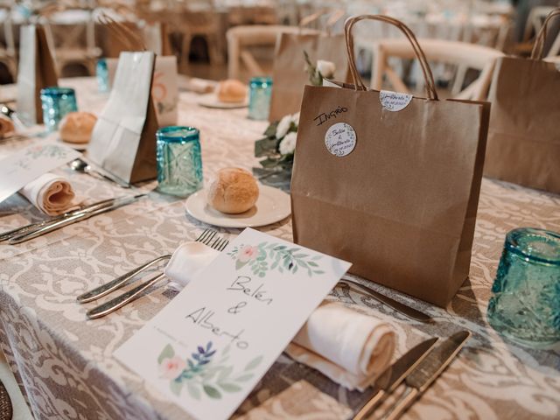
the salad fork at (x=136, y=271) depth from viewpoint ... 76.8cm
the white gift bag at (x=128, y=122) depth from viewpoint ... 107.4cm
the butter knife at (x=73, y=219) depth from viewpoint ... 91.2cm
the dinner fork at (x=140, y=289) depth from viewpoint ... 74.0cm
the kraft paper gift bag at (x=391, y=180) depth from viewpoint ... 72.5cm
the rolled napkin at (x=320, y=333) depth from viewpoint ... 63.1cm
